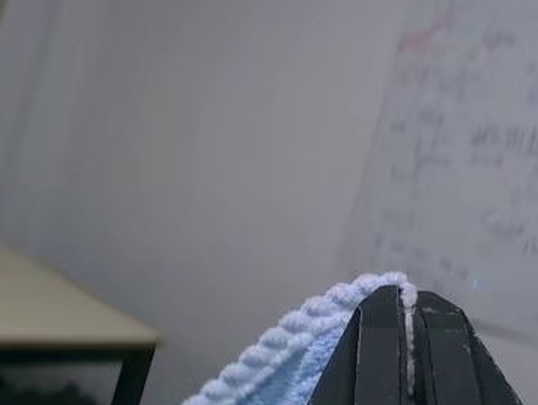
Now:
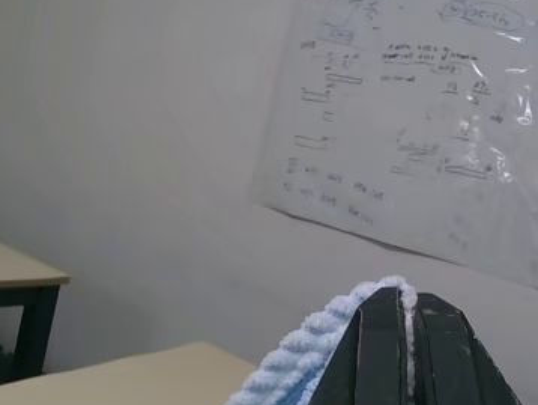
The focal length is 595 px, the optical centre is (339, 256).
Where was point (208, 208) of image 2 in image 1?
[296, 279]
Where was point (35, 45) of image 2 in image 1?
[149, 126]
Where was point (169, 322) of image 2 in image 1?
hidden
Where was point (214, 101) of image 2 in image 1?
[307, 179]
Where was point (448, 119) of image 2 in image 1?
[536, 200]
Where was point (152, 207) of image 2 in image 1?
[244, 276]
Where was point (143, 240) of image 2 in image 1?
[233, 307]
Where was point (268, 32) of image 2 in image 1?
[361, 116]
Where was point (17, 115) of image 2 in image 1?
[128, 187]
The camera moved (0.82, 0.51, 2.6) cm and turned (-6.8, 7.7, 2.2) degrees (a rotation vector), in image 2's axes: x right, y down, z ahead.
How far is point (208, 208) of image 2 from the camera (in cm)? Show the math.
Match in image 1: (296, 279)
Lens distortion: small
Without the rotation = (296, 279) rotated by (6.8, -7.7, -2.2) degrees = (214, 211)
Disparity in x = 214 - 208 = 6 px, too small to triangulate
Estimated depth ~ 135.9 cm
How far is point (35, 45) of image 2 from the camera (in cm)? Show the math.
Match in image 1: (149, 126)
Lens distortion: small
Without the rotation = (149, 126) rotated by (6.8, -7.7, -2.2) degrees = (41, 50)
Disparity in x = 41 - 35 = 6 px, too small to triangulate
Estimated depth ~ 158.3 cm
